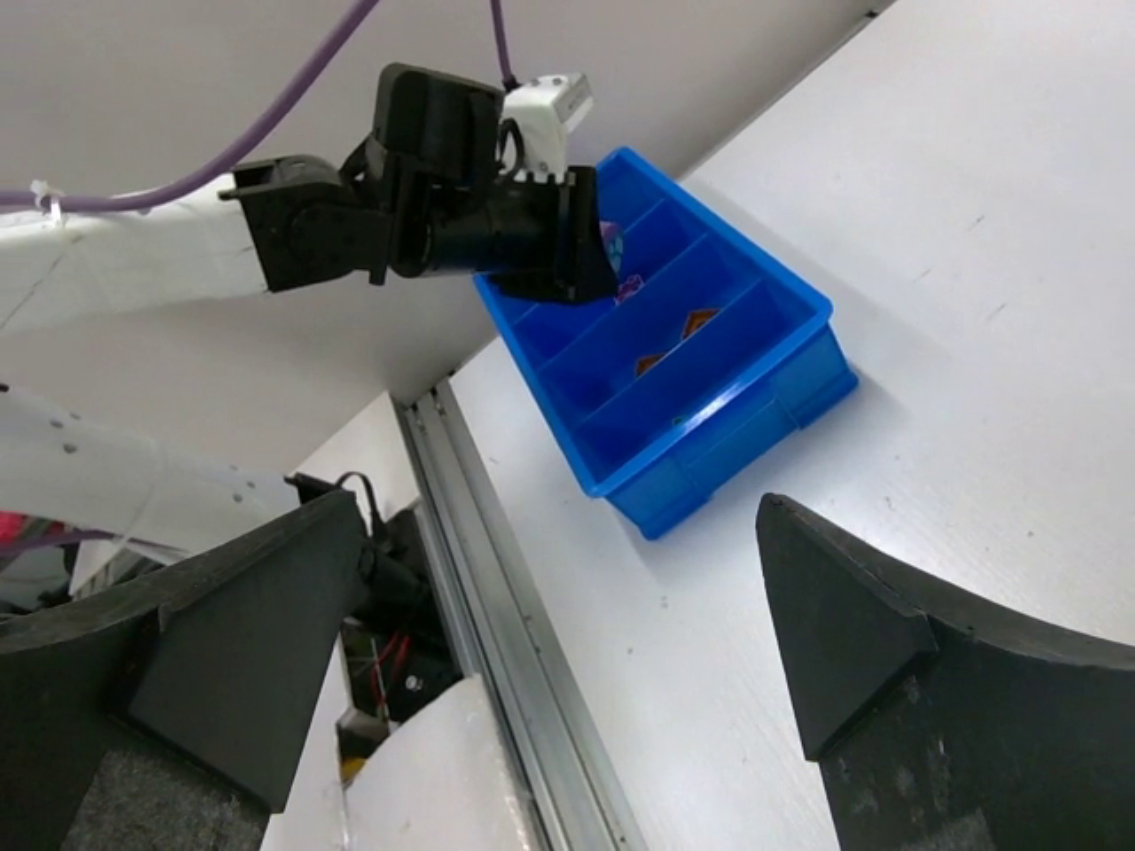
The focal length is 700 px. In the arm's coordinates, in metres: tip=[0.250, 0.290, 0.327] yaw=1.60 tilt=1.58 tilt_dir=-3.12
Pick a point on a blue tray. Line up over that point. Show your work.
Blue tray: pixel (777, 362)
Where the gripper would land: (889, 800)
Gap right in the image ≈ 0.015 m, after correcting for the viewing angle (in raw pixels, the point is left of the landing spot)
Gap up in the image ≈ 0.227 m
Image right, in the arm's axes = (cos(yaw), sin(yaw)) = (cos(1.60), sin(1.60)) = (-0.029, 1.000)
Image up, in the arm's axes = (-sin(yaw), cos(yaw)) = (-1.000, -0.029)
Move = gap right * image right + gap up * image up = 0.015 * (-0.029, 1.000) + 0.227 * (-1.000, -0.029) = (-0.227, 0.008) m
Target = tip + move = (0.250, 0.290) + (-0.227, 0.008) = (0.023, 0.298) m
Length of the move = sqrt((-0.227)^2 + 0.008^2) = 0.227 m
Lined up before moving (within 0.02 m)? 0.227 >= 0.02, so no
